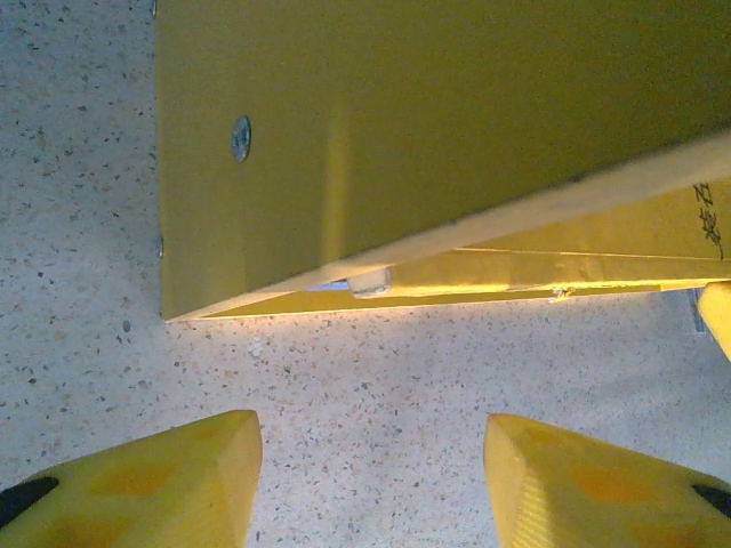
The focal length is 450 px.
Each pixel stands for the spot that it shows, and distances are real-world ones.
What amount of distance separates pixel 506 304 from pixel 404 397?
12.1 cm

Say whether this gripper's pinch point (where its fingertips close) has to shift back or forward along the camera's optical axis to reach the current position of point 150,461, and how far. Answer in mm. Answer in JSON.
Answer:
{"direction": "back", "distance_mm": 23}

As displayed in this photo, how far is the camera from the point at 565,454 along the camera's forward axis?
7.1cm

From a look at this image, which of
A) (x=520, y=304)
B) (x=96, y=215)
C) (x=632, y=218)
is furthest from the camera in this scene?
(x=520, y=304)

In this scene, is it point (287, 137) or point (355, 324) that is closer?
point (287, 137)

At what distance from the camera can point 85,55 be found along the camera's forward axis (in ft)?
0.702

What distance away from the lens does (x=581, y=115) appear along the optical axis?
34 millimetres

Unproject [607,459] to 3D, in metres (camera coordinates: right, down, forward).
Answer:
(0.038, 0.030, 0.070)

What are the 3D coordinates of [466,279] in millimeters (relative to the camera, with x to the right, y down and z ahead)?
(20, 1, 89)

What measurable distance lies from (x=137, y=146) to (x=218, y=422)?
0.187 m

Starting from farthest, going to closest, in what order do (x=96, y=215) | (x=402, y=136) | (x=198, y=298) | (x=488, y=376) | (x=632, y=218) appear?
1. (x=488, y=376)
2. (x=96, y=215)
3. (x=198, y=298)
4. (x=632, y=218)
5. (x=402, y=136)

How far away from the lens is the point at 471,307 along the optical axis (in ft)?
1.080

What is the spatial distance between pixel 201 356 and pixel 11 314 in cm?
8.0

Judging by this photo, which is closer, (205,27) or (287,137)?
(287,137)

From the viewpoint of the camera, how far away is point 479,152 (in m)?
0.043

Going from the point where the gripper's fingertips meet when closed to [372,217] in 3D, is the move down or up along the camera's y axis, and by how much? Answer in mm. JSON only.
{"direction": "up", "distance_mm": 42}

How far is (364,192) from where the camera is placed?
0.061 metres

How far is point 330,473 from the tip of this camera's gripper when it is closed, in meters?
0.178

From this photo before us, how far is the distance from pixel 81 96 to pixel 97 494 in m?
0.214

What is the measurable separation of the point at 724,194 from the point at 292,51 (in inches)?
7.20

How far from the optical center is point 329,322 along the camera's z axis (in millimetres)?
265

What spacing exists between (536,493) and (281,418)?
194mm

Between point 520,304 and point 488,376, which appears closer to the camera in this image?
point 488,376

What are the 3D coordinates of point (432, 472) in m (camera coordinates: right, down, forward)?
(0.044, 0.130, 0.289)

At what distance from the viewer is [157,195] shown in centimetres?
22.3

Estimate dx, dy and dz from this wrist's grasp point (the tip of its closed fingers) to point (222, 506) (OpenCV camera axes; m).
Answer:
(-0.025, 0.004, -0.021)

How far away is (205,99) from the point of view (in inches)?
5.51
